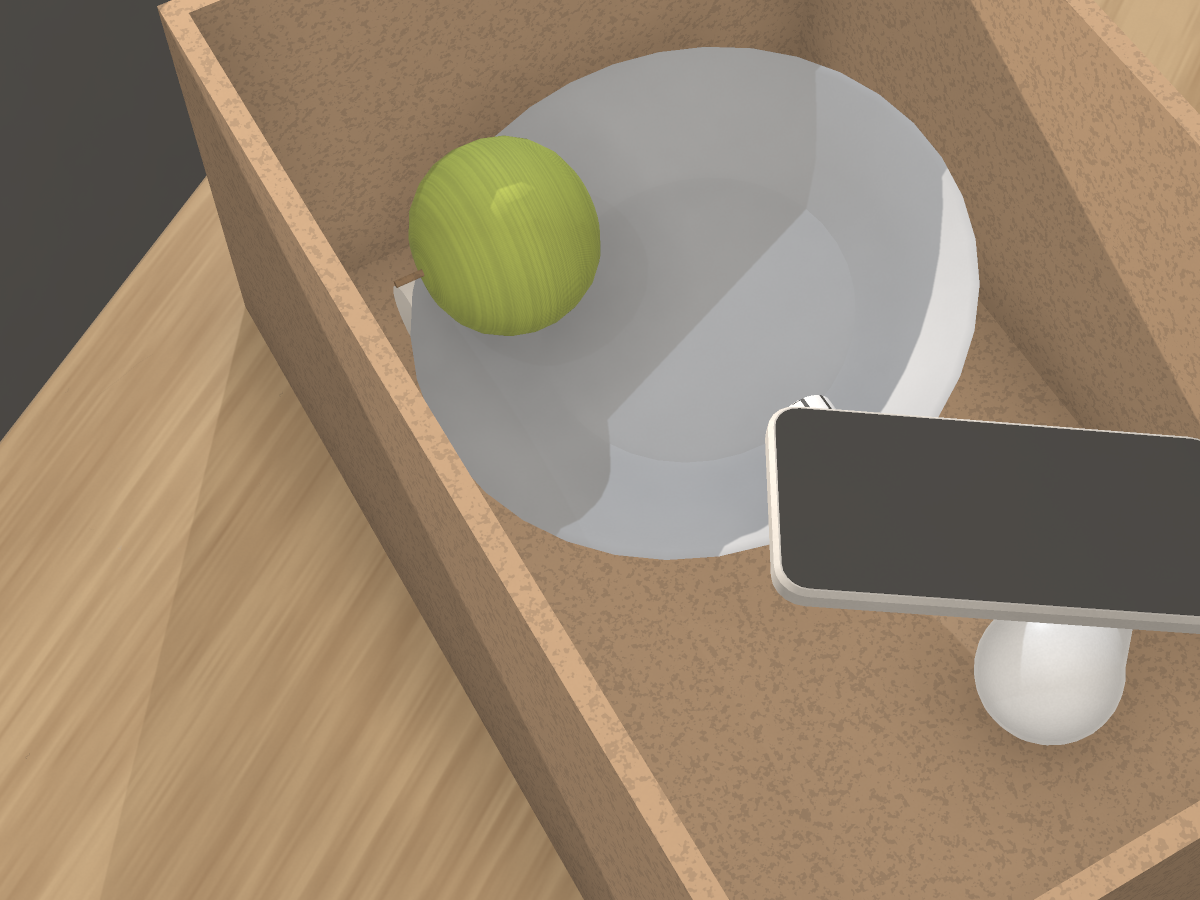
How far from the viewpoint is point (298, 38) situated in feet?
2.090

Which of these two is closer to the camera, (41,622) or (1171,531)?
(1171,531)

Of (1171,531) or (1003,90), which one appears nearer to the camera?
(1171,531)

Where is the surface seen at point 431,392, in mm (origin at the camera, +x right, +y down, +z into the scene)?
(-58, -20, 648)

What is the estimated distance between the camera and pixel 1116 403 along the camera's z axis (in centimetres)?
68.8

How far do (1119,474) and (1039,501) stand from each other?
0.029m

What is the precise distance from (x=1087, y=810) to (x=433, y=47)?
34.9 cm

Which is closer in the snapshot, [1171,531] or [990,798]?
[1171,531]

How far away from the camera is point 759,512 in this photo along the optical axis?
0.615m

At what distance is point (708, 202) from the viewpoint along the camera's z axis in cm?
67.9

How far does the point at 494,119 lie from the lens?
0.727m

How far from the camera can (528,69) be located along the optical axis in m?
0.713

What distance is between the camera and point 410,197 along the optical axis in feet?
2.421

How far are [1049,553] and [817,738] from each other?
13.3 cm

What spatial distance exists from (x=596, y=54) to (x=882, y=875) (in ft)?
1.058

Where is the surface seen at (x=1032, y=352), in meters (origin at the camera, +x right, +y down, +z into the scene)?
(0.166, -0.037, 0.728)

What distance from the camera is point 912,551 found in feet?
1.821

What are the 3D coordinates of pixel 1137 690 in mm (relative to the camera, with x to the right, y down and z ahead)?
(189, 84, 666)

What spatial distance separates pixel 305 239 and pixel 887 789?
272mm

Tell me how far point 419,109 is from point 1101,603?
1.014 ft

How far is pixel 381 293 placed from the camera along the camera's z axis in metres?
0.751
